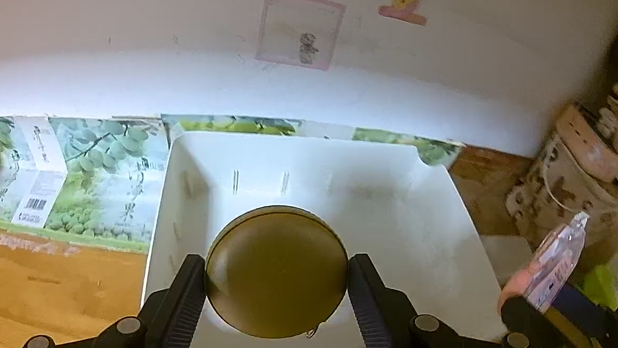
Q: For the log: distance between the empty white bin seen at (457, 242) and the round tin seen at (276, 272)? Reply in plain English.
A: Just about 29.3 centimeters.
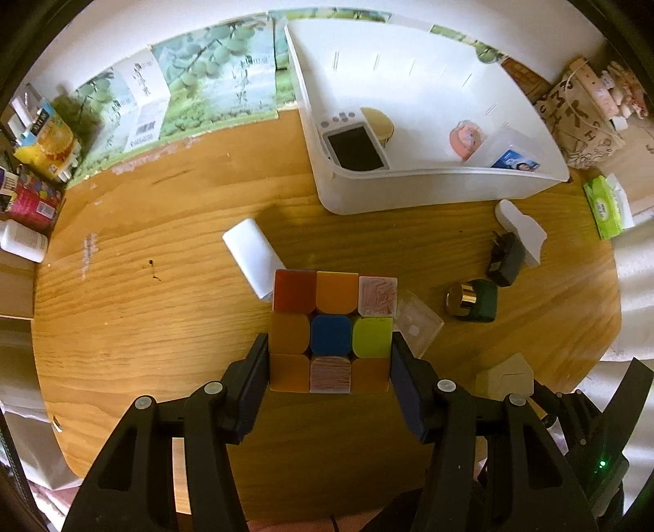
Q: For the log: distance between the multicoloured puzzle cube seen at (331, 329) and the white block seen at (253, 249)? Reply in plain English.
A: Just about 9.6 centimeters.
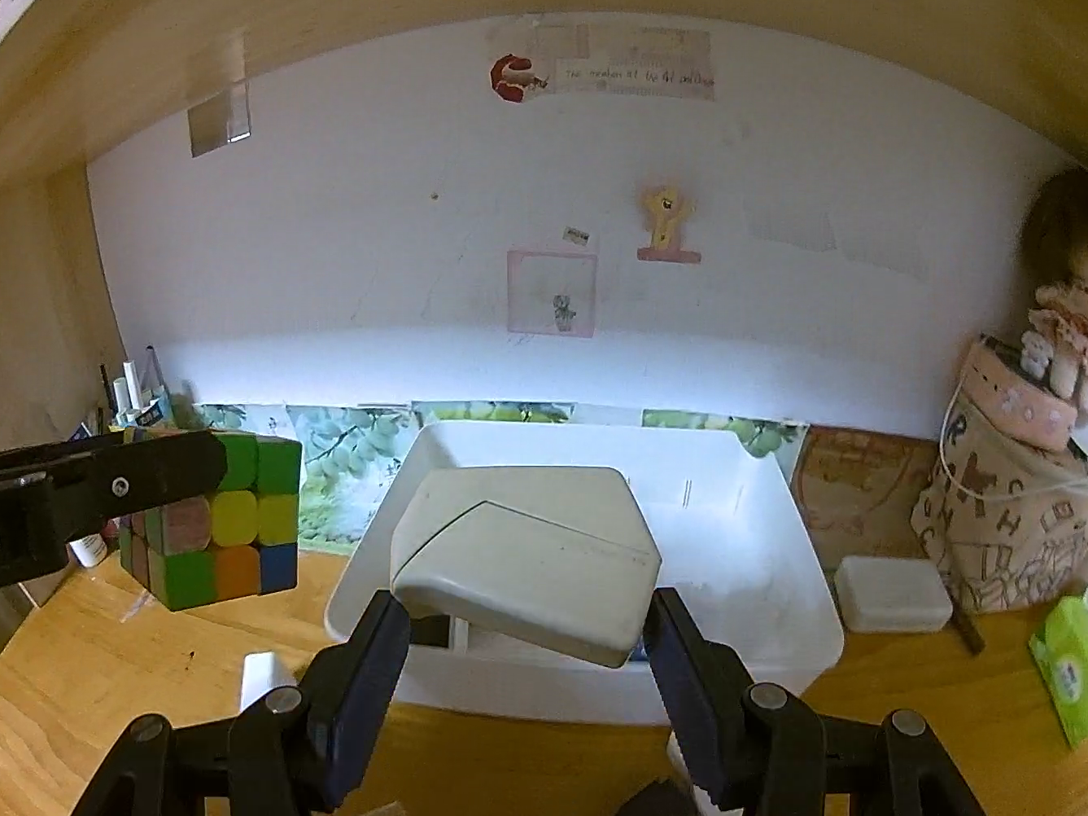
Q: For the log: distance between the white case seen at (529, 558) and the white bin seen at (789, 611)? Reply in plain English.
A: Just about 29.2 centimeters.
